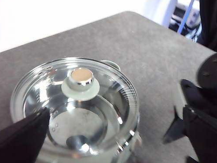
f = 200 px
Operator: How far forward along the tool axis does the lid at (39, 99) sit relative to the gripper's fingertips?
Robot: ~26.2 centimetres
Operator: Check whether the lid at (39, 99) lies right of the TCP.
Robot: no
